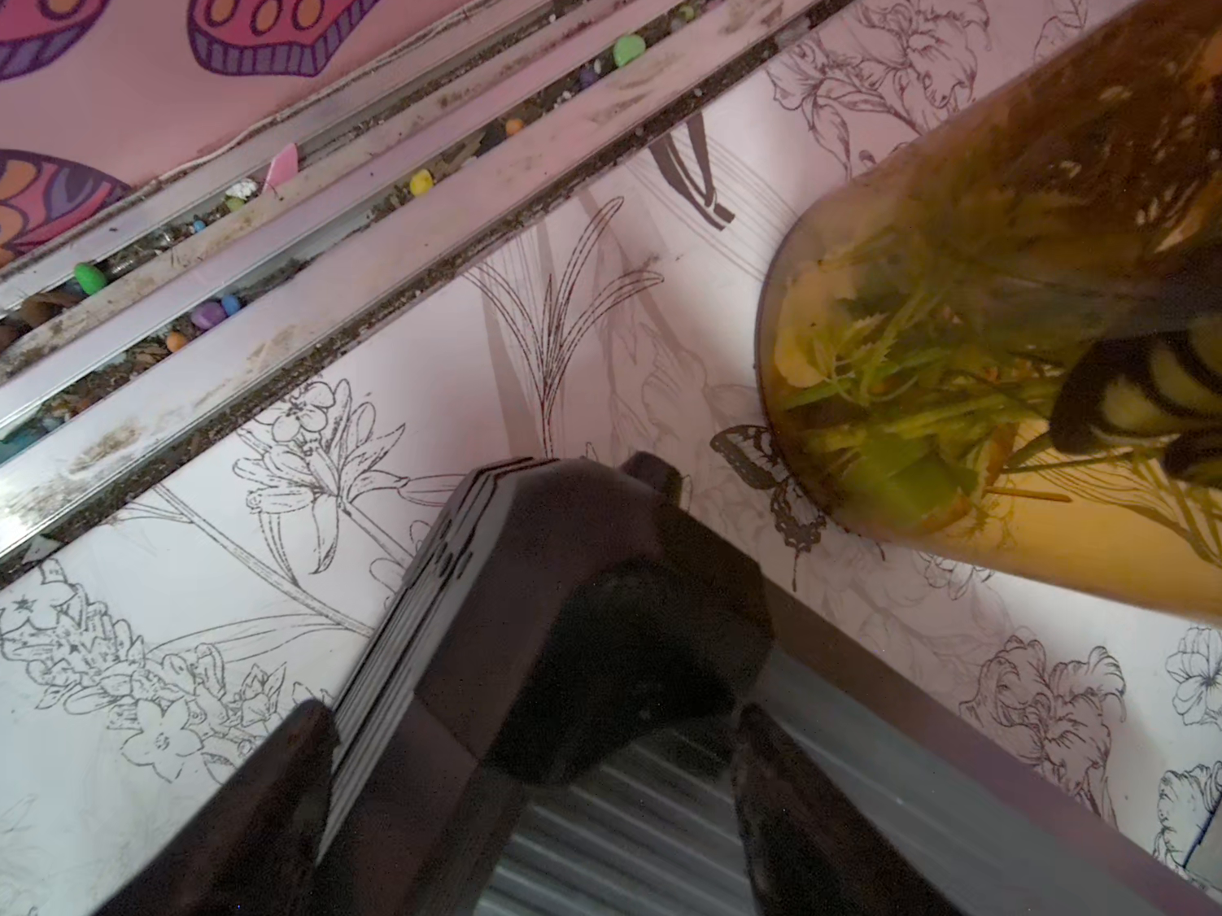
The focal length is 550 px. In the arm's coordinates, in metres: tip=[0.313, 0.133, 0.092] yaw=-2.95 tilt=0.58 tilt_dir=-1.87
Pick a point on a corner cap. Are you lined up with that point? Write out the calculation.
Corner cap: pixel (583, 623)
Spot straight below the gripper: (538, 734)
Error right in the picture ~ 0.005 m
Error up in the picture ~ 0.020 m
Picture right, in the arm's axes = (cos(yaw), sin(yaw)) = (cos(-2.95), sin(-2.95)) = (-0.982, -0.190)
Picture up, in the arm's axes = (-sin(yaw), cos(yaw)) = (0.190, -0.982)
Move = error right * picture right + error up * picture up = 0.005 * (-0.982, -0.190) + 0.020 * (0.190, -0.982) = (-0.001, -0.021) m
Target = tip + move = (0.313, 0.133) + (-0.001, -0.021) = (0.312, 0.112) m
Distance to move = sqrt((-0.001)**2 + (-0.021)**2) = 0.021 m
Lined up (within 0.02 m)? 0.021 >= 0.02, so no
